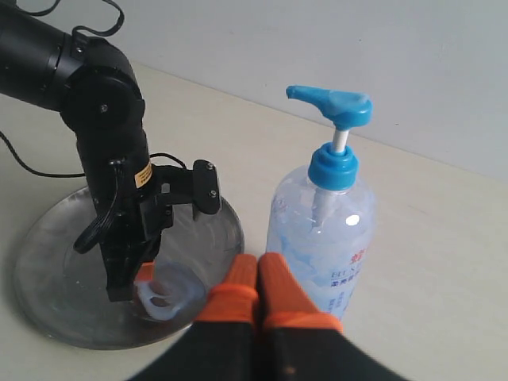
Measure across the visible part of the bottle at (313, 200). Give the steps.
True size ≈ 8.2 cm
Edge pixels: (273, 195), (375, 209)
Size in pixels = √((375 − 273)² + (209 − 195)²) = 103 px
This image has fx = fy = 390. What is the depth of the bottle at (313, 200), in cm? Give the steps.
Distance = focal length × true size ÷ size in pixels = 390 × 8.2 ÷ 103 = 31.0 cm
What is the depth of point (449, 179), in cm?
62.6
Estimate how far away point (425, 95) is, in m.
0.612
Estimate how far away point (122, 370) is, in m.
0.375
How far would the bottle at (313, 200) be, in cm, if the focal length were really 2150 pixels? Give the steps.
Distance = focal length × true size ÷ size in pixels = 2150 × 8.2 ÷ 103 = 171.2 cm
